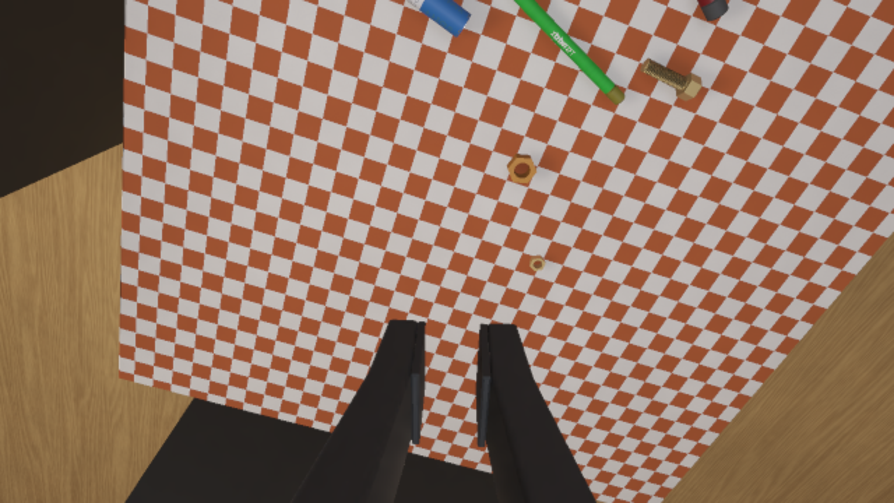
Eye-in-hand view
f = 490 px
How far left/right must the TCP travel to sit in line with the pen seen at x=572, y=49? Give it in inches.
right by 2.5
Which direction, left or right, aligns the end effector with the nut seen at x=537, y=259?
right
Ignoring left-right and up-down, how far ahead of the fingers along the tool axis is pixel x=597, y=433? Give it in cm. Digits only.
20.5
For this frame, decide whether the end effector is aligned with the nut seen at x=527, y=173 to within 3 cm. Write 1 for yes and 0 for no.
0
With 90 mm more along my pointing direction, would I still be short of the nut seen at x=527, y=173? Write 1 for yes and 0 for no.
1
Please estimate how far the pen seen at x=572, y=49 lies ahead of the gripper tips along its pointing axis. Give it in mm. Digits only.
192
